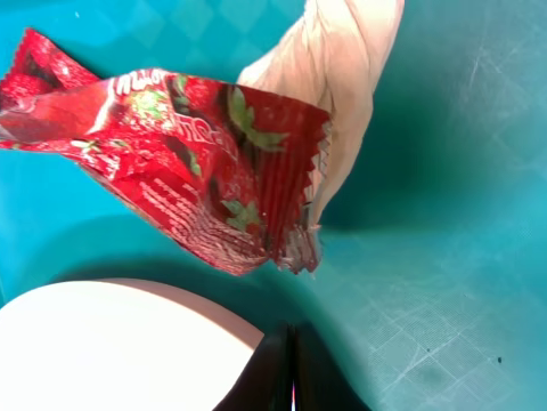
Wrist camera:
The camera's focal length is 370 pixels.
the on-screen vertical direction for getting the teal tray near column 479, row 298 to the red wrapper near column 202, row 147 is up
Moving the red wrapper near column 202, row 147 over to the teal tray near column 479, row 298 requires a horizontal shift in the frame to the right.
